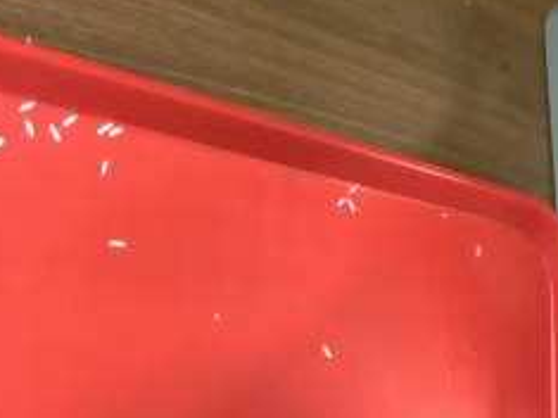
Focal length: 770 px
What is the direct line distance between the surface at (449, 165) and the surface at (198, 362)?
17.5 centimeters
Any idea how far the surface at (241, 22) is from the surface at (383, 10)?
8.5 centimeters
Let me know whether the surface at (305, 115) is farther from the camera than 21 centimeters. (Y/N)
Y
